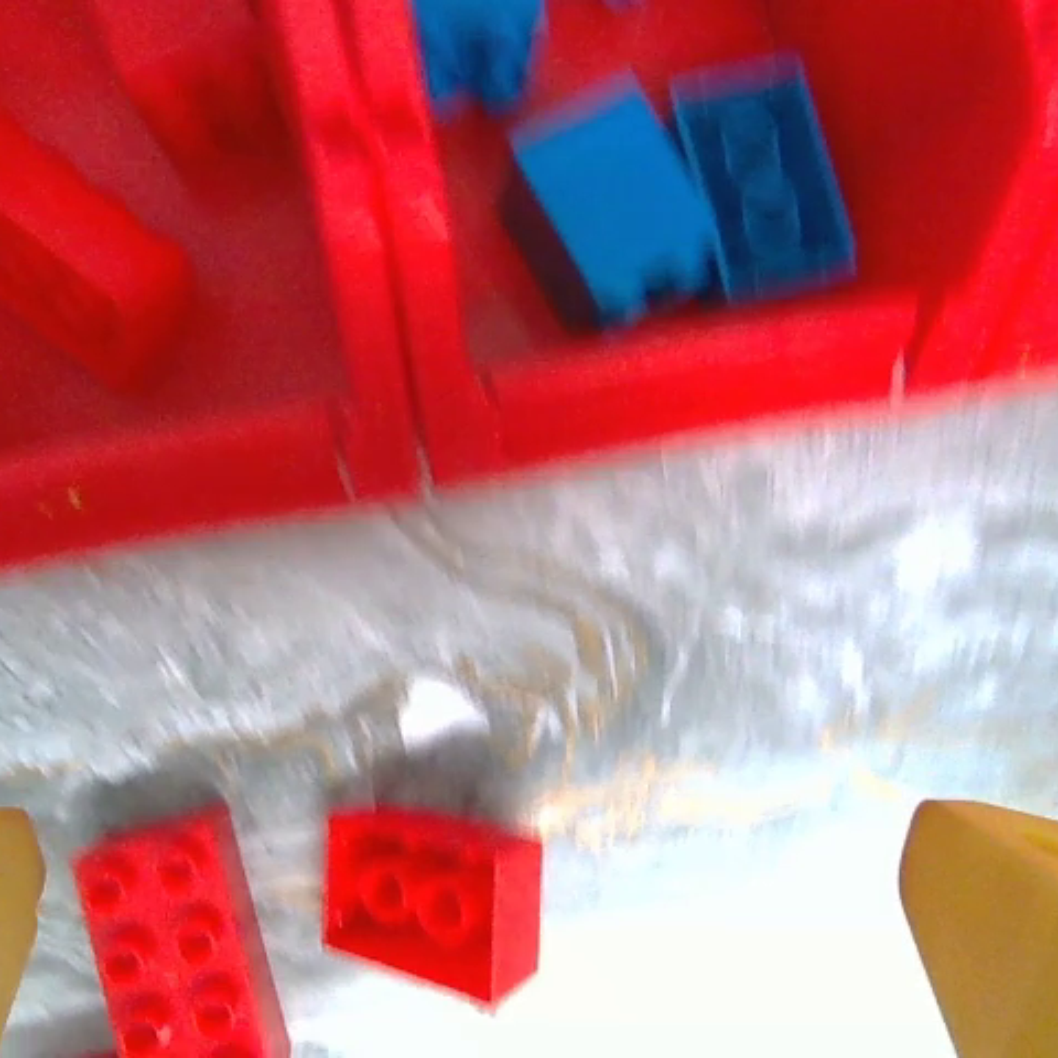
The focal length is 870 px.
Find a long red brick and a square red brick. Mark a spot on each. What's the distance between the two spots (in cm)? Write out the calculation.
Long red brick: pixel (173, 951), depth ≈ 18.7 cm
Square red brick: pixel (433, 900), depth ≈ 18.7 cm
Difference in the image plane ≈ 5.8 cm
Depth difference = 18.7 − 18.7 = 0.0 cm
Distance = √(difference in the image plane² + depth difference²) = √(5.8² + 0.0²) = 5.8 cm
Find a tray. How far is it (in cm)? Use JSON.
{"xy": [137, 472], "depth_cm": 17.1}
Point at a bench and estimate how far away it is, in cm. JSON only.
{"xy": [796, 640], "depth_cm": 21.7}
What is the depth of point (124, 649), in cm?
21.1
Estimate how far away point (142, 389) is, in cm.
21.1
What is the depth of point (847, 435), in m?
0.220
